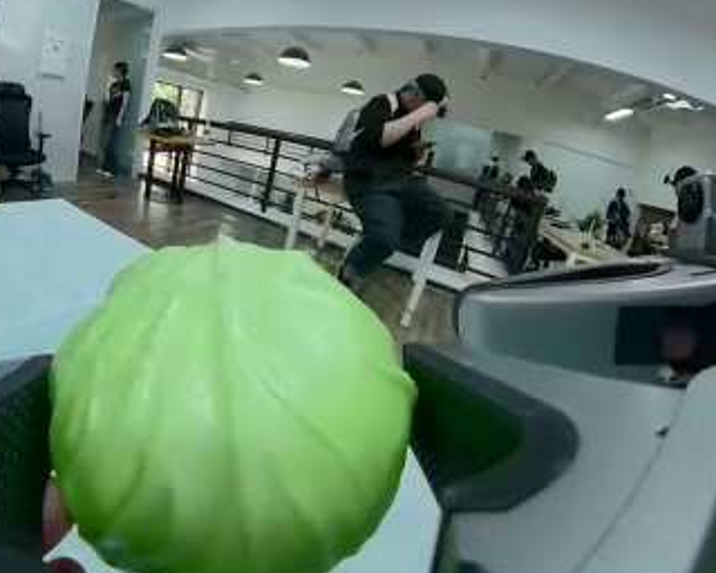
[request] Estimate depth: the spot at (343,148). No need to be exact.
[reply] It's about 2.1m away.
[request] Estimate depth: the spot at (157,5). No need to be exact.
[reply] It's about 2.6m away.
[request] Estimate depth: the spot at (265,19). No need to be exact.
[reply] It's about 2.6m away.
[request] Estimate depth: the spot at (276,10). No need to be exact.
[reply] It's about 2.6m away.
